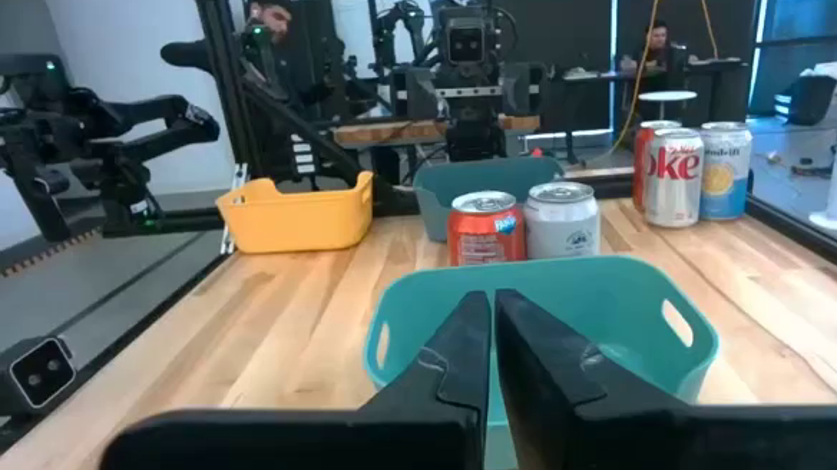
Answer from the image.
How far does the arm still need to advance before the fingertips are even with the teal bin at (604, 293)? About 22.7 cm.
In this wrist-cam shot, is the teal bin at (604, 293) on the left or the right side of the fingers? Right.
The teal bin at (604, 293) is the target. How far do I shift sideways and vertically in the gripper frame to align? 10.2 cm right, 11.1 cm down.
